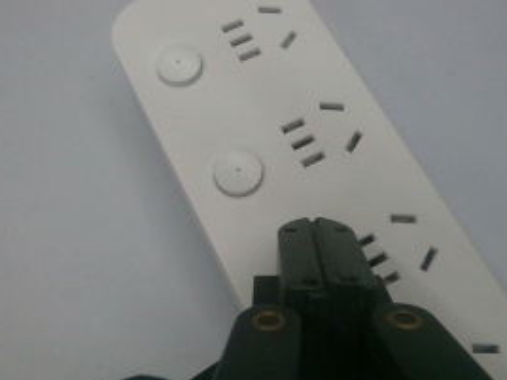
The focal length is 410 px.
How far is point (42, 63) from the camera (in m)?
0.165
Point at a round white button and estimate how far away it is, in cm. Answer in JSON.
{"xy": [178, 61], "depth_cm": 13.0}
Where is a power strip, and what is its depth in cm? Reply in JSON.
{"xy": [284, 146], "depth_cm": 12.4}
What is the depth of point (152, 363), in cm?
13.6
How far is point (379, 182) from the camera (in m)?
0.122
